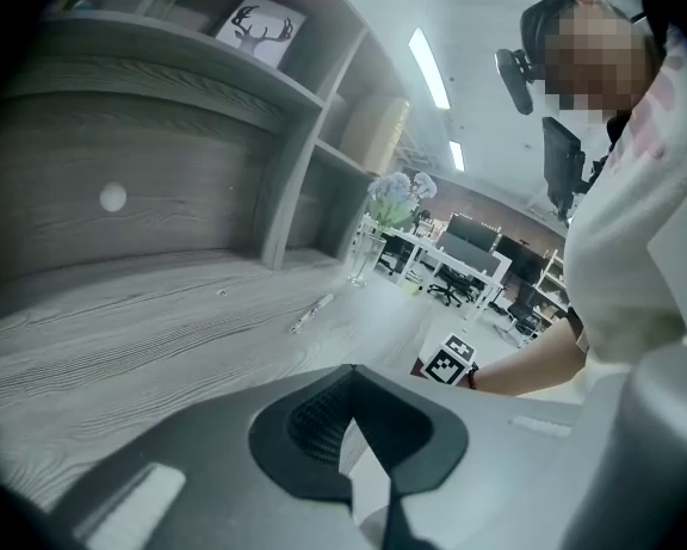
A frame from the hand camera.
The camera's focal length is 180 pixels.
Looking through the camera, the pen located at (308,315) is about 0.28 metres away.
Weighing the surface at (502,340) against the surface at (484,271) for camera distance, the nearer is the surface at (484,271).
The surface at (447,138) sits 2.66 metres from the camera.
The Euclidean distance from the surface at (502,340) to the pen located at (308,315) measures 3.43 metres.
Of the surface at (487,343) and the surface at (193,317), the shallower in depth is the surface at (193,317).
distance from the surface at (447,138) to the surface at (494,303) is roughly 3.58 metres
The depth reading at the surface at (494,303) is 3.26 metres.
